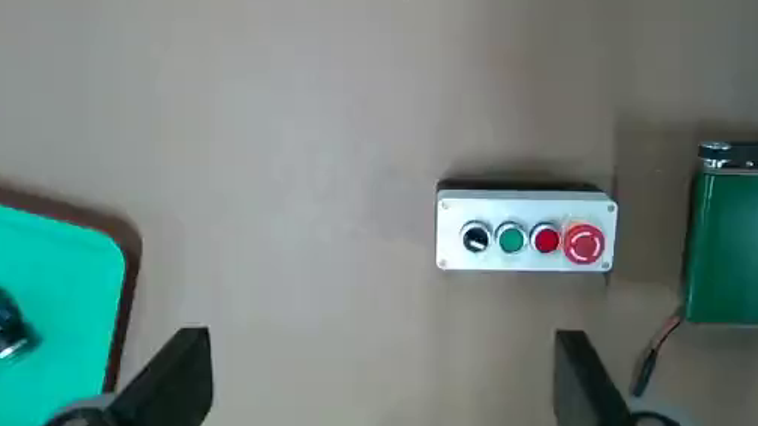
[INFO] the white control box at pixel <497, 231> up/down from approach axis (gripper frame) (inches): down: 3.0
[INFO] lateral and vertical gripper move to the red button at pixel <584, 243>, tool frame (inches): right: 6.1; down: 3.3
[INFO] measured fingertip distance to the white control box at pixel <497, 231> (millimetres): 404
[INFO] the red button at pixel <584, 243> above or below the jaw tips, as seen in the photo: above
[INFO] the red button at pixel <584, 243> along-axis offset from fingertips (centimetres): 37.9
